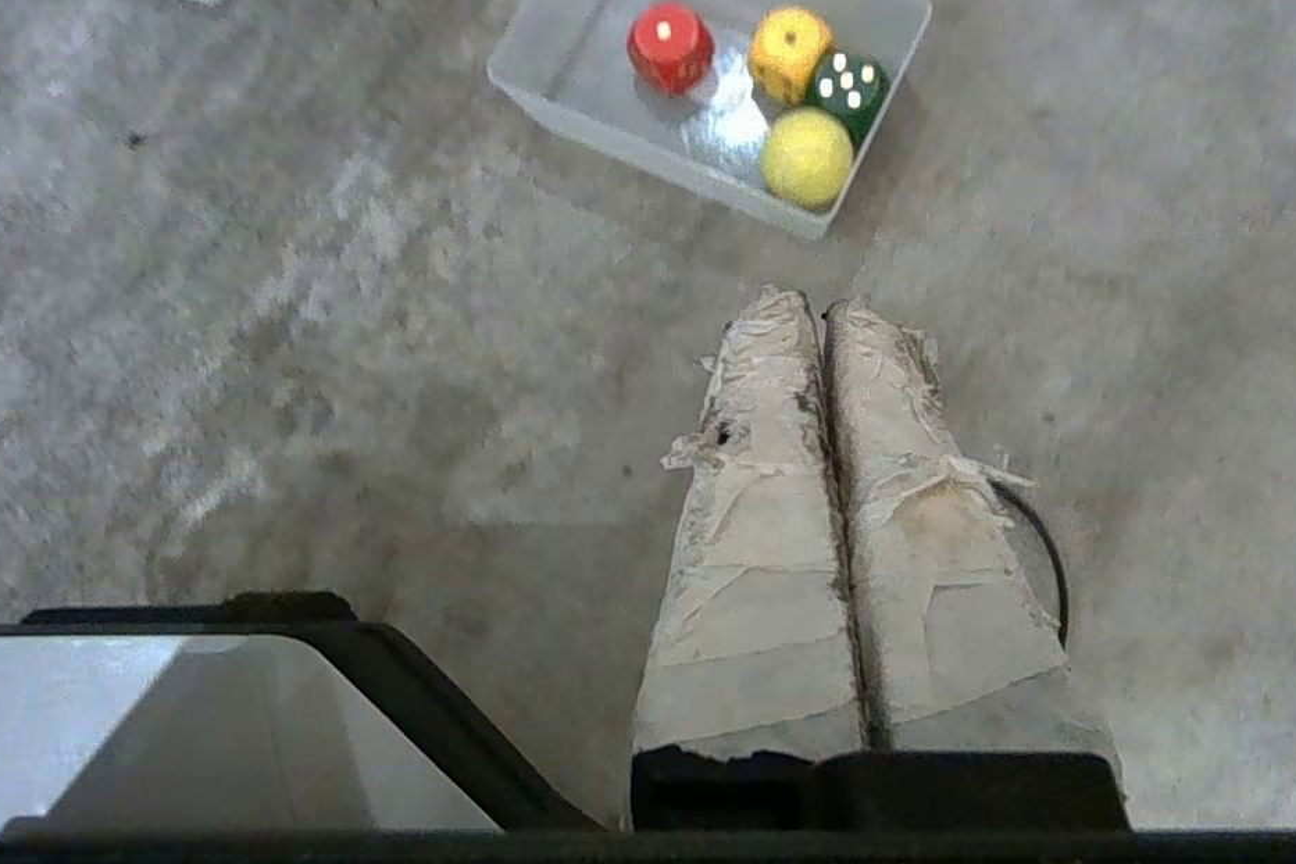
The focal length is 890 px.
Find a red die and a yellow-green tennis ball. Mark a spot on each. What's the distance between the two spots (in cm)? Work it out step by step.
Red die: pixel (666, 40), depth ≈ 64.9 cm
Yellow-green tennis ball: pixel (809, 152), depth ≈ 62.0 cm
Offset across the image ≈ 13.5 cm
Depth offset = 64.9 - 62.0 = 2.9 cm
Straight-line distance = sqrt(offset across the image^2 + depth offset^2) = sqrt(13.5^2 + 2.9^2) = 13.8 cm
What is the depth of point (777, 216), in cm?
65.1
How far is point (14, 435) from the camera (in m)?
0.68
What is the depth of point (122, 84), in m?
0.73
